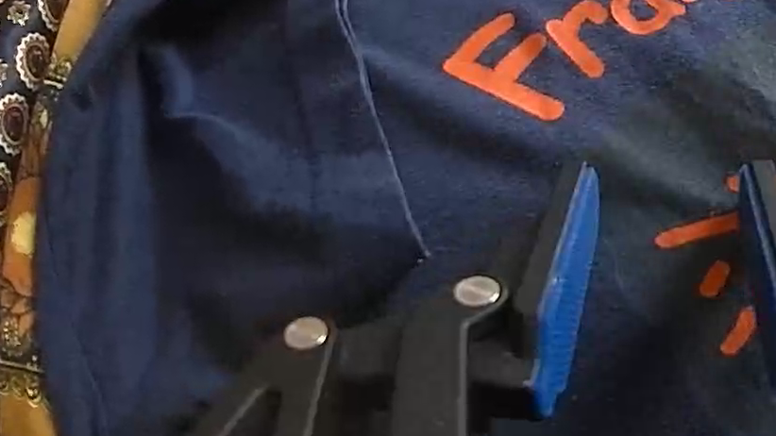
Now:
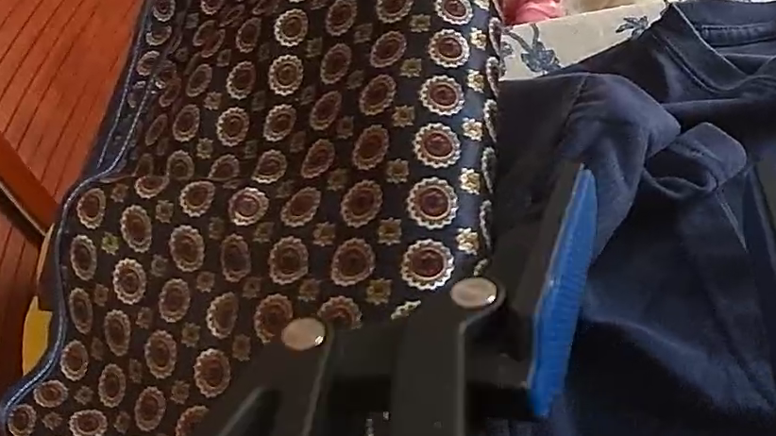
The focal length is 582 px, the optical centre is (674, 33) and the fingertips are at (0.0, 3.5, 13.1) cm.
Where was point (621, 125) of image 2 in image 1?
out of view
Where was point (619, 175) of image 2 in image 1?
out of view
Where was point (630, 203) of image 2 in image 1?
out of view
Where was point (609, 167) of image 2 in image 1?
out of view
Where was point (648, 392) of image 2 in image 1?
[209, 195]
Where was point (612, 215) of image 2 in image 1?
out of view
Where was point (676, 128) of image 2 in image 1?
out of view
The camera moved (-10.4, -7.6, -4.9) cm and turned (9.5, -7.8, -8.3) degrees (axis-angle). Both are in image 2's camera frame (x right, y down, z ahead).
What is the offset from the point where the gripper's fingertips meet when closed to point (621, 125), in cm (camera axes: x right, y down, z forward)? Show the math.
Same point in image 1: out of view, so can't triangulate
Depth by eye ≈ 21.5 cm
Right of the camera = (x - centre x) * depth / focal length = (621 - 674) * 21.5 / 582 = -2.0 cm
Down from the camera = (y - centre y) * depth / focal length = (125 - 33) * 21.5 / 582 = 3.4 cm
Offset = (right, down, depth) - fingertips = (-2.0, 3.4, 21.5) - (0.0, 3.5, 13.1) = (-2.0, -0.1, 8.4) cm
Between the fingers? no
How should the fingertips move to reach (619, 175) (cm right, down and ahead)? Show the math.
Same point in image 1: out of view, so can't triangulate
Depth by eye ≈ 20.2 cm
Right of the camera = (x - centre x) * depth / focal length = (619 - 674) * 20.2 / 582 = -1.9 cm
Down from the camera = (y - centre y) * depth / focal length = (175 - 33) * 20.2 / 582 = 4.9 cm
Offset = (right, down, depth) - fingertips = (-1.9, 4.9, 20.2) - (0.0, 3.5, 13.1) = (-1.9, 1.4, 7.1) cm
Between the fingers? no
